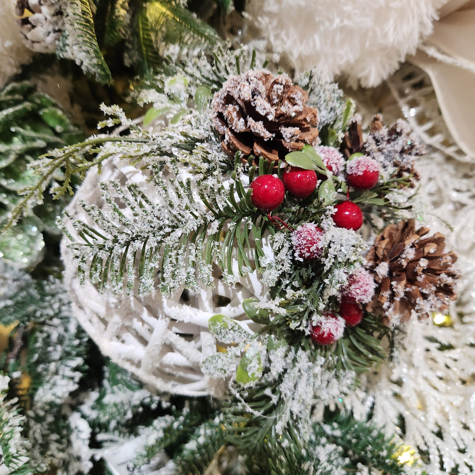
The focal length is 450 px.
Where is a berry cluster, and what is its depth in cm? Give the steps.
Position in the image: (314, 234)
Opposite edges: (317, 147), (341, 335)
Apparent size = √((341 - 317)² + (335 - 147)²) = 190 px
Actual size ≈ 7.2 cm
Depth = focal length × actual size / apparent size = 450 × 7.2 / 190 = 17.1 cm
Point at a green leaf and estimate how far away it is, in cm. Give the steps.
Position in the image: (305, 161)
Opposite edges: (285, 156), (325, 168)
Apparent size = √((325 - 285)² + (168 - 156)²) = 42 px
Actual size ≈ 1.6 cm
Depth = focal length × actual size / apparent size = 450 × 1.6 / 42 = 17.1 cm
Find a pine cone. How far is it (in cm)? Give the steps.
Position in the image: (410, 273)
Opposite edges: (408, 319), (411, 219)
Apparent size = √((411 - 408)² + (319 - 219)²) = 100 px
Actual size ≈ 3.9 cm
Depth = focal length × actual size / apparent size = 450 × 3.9 / 100 = 17.6 cm
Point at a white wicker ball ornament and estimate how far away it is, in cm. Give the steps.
Position in the image: (154, 316)
Opposite edges: (74, 196), (215, 396)
Apparent size = √((215 - 74)² + (396 - 196)²) = 245 px
Actual size ≈ 10.2 cm
Depth = focal length × actual size / apparent size = 450 × 10.2 / 245 = 18.7 cm
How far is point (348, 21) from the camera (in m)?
0.214
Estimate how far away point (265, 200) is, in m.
0.159
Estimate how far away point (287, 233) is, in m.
0.166
